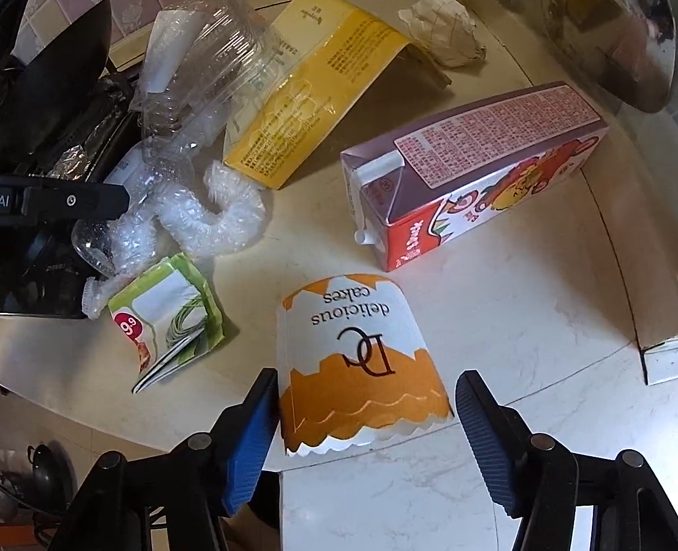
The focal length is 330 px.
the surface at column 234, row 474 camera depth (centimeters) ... 6.4
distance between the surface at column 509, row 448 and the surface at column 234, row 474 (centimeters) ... 6.7
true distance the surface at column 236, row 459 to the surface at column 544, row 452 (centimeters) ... 7.4
